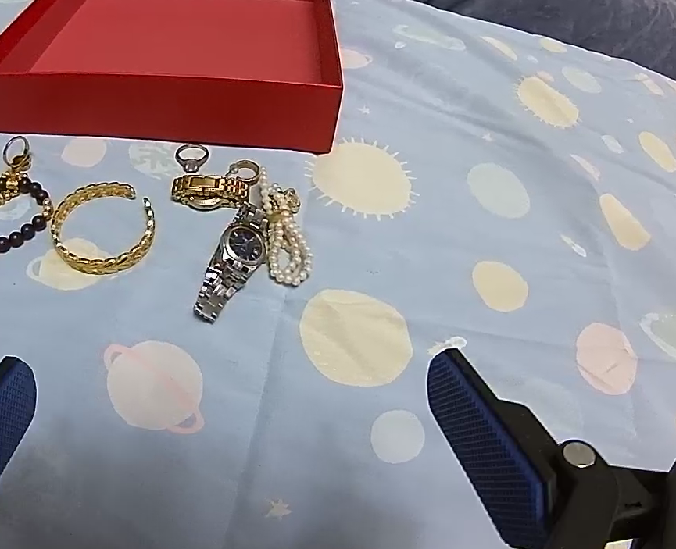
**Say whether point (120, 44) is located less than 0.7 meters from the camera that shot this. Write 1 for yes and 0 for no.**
1

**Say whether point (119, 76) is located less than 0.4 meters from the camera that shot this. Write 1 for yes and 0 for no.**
1

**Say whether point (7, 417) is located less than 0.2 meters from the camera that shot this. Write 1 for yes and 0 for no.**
1

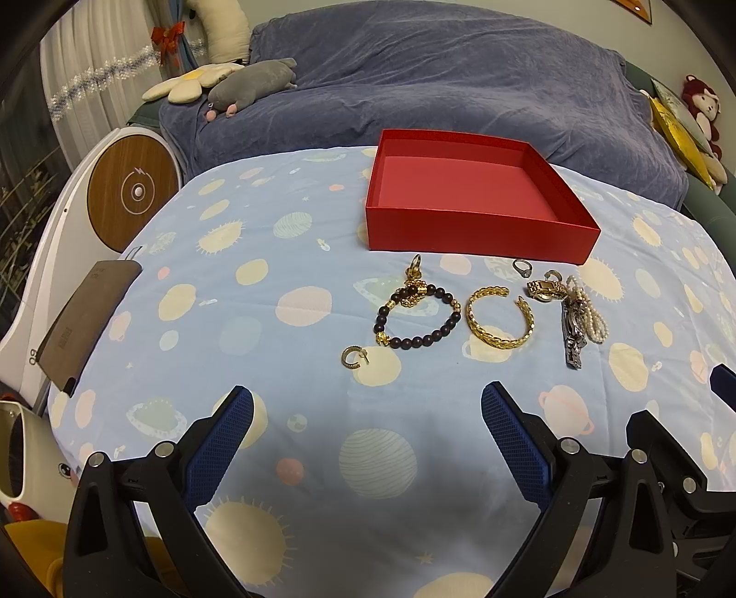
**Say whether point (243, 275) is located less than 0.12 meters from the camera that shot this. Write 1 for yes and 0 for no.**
0

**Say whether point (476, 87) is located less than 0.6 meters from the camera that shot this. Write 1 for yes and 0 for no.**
0

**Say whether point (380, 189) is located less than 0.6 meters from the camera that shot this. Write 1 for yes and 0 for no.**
1

